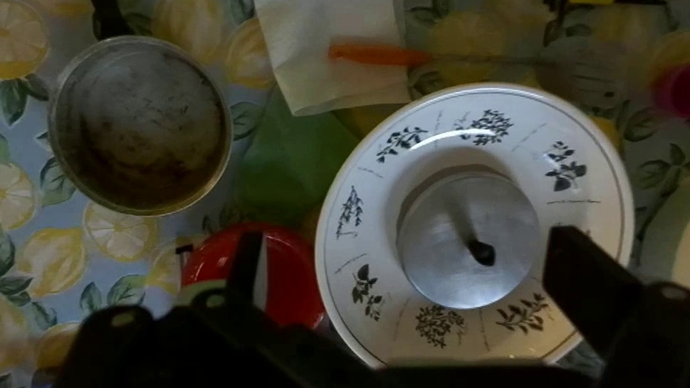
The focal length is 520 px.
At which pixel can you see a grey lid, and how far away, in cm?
(458, 263), 54.8 cm

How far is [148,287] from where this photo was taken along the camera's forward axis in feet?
1.868

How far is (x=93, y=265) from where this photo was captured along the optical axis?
555mm

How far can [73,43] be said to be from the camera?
18.99 inches

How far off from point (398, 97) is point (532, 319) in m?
0.284

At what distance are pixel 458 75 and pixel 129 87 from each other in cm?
33.0

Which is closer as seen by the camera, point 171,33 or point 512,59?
point 171,33

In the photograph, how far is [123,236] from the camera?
553 millimetres

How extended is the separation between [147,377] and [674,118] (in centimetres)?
64.5

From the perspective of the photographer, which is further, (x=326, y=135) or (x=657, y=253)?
(x=657, y=253)

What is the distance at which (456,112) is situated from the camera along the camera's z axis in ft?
1.667

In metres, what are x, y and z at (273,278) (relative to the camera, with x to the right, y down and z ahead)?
(-0.078, 0.091, 0.561)

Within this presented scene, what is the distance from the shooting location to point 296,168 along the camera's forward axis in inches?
21.52

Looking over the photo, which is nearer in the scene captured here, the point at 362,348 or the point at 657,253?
the point at 362,348

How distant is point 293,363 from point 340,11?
0.471 meters

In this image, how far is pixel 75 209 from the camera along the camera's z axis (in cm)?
53.5

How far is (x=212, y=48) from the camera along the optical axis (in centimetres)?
50.2

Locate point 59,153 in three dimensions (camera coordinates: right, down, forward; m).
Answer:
(-0.241, -0.034, 0.426)

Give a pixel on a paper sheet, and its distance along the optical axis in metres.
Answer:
(319,1), 0.505 metres
